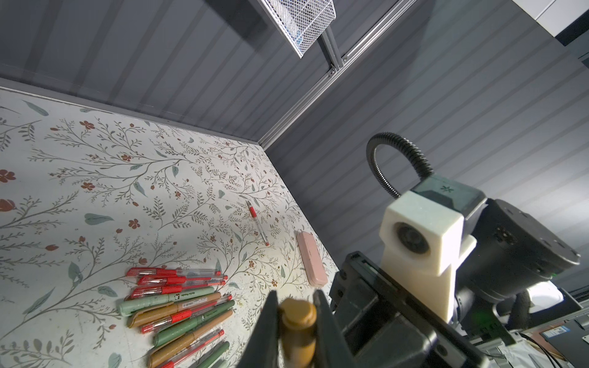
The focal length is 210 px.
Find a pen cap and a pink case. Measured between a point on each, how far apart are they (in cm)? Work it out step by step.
Pen cap: at (175, 331), depth ≈ 28.1 cm
Pink case: at (307, 244), depth ≈ 67.5 cm
Difference across the image ≈ 20.7 cm
Depth difference = 67.5 − 28.1 = 39.4 cm
Total distance = √(difference across the image² + depth difference²) = √(20.7² + 39.4²) = 44.5 cm
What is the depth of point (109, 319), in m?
0.248
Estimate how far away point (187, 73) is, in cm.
49.8
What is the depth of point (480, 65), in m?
0.665
